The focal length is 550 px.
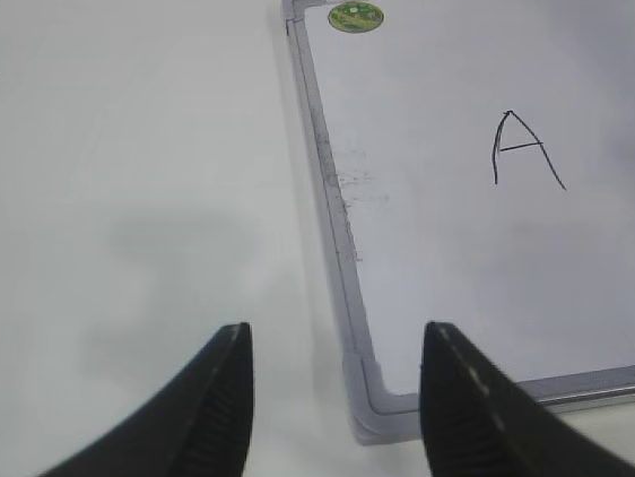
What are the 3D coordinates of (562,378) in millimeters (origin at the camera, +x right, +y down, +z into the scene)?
(140, 80, 322)

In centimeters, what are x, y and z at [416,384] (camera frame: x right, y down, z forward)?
(5.7, 8.4, 32.3)

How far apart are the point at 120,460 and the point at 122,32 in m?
0.57

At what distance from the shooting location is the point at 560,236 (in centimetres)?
38.2

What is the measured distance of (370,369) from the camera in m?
0.33

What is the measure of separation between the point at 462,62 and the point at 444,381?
0.45m

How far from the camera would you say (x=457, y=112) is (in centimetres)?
46.1

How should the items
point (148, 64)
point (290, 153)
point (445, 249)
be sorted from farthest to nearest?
point (148, 64), point (290, 153), point (445, 249)

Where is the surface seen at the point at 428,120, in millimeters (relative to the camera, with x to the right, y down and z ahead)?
(92, -98, 456)

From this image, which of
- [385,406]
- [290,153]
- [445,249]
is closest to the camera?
[385,406]

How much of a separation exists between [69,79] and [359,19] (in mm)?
283

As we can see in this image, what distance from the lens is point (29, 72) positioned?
52.7 centimetres

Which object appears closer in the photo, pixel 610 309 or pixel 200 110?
pixel 610 309

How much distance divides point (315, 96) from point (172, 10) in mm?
218

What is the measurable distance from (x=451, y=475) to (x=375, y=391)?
228mm

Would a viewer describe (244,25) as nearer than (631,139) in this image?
No

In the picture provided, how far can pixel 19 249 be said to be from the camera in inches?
15.84

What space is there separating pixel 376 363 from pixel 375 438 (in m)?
0.04

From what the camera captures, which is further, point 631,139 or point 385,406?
point 631,139

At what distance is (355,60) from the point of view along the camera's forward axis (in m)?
0.51

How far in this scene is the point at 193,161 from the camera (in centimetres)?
45.0

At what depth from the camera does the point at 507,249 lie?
378mm

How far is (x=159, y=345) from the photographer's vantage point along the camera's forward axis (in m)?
0.35
